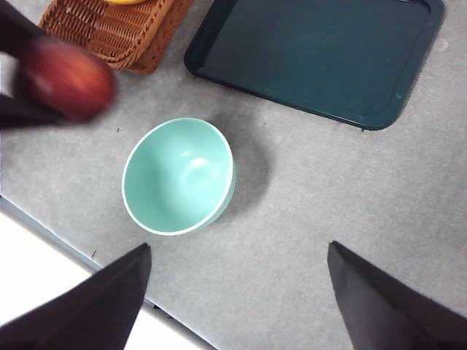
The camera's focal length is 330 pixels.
I need the approach-axis distance from the fingertips to the teal bowl at 179,179. (Unit: meters) A rough figure will do.
0.24 m.
How far must the arm move sideways so the gripper is aligned with the teal bowl at 179,179 (meters)? A rough figure will do.
Left 0.07 m.
What distance lies between the dark teal tray at 339,60 and the tips of the gripper (meters)? A rough figure will do.
0.30 m.
